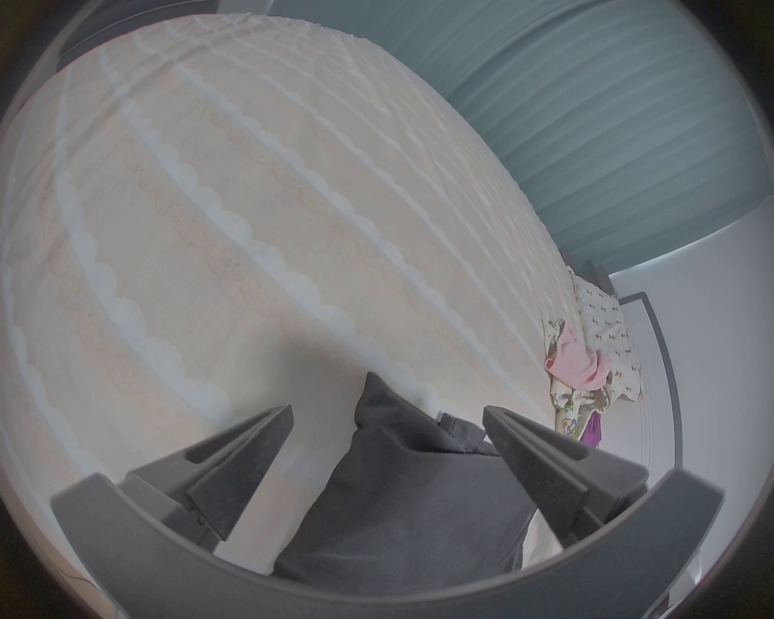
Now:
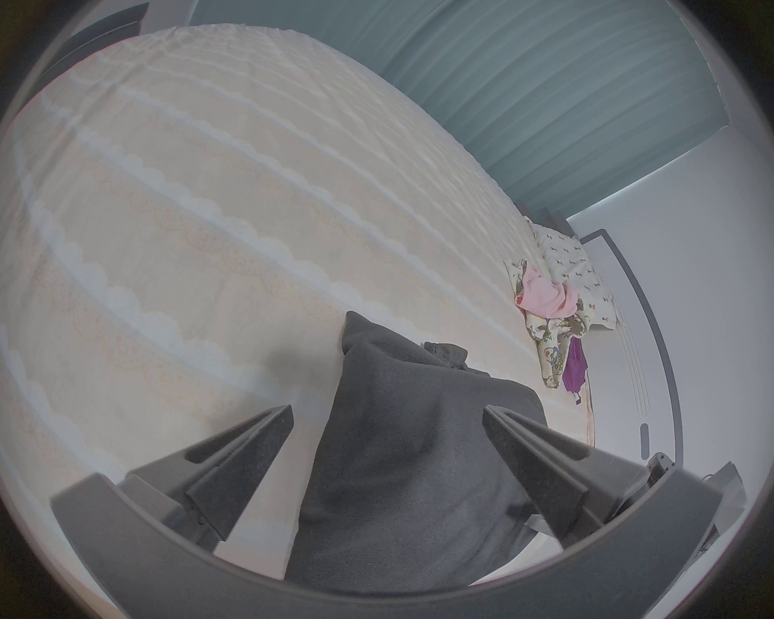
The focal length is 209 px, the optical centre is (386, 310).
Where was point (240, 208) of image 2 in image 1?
[273, 232]
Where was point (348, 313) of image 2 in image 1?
[369, 375]
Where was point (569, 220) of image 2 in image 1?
[611, 277]
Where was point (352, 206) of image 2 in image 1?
[397, 245]
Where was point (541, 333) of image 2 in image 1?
[563, 401]
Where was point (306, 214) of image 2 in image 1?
[346, 249]
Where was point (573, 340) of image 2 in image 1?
[594, 415]
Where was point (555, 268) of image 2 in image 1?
[590, 327]
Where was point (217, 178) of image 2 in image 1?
[255, 191]
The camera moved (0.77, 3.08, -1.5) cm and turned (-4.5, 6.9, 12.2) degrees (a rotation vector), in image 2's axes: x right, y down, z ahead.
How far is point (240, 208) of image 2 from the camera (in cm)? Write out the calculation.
Same point in image 1: (273, 232)
Lens distortion: too large to triangulate
Estimated depth ≈ 11.8 cm
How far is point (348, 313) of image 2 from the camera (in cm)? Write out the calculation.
Same point in image 1: (369, 375)
Lens distortion: small
Corrected for the turn = (369, 375) rotated by (4.5, -6.9, -12.2) degrees = (357, 363)
Disparity in y = 363 − 313 = 50 px
Pixels from centre = 363 − 310 = 53 px
Depth = (focal length × move down − pixels from centre × move ahead) / disparity = (209 × 3.08 − 53 × (-1.5)) / 50 = (643.72 − (-79.5)) / 50 = 723.22 / 50 = 14.5 cm
